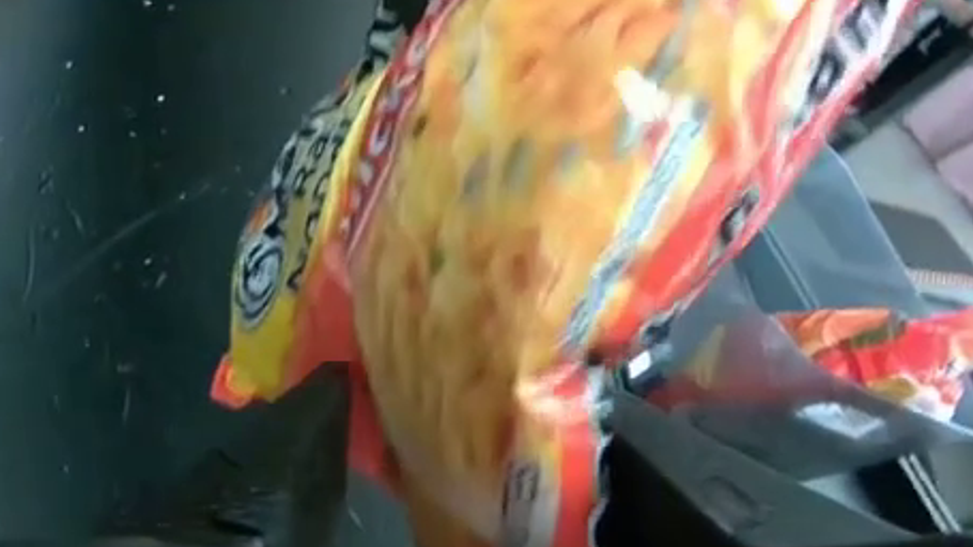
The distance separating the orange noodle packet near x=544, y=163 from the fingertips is 2.0 inches.
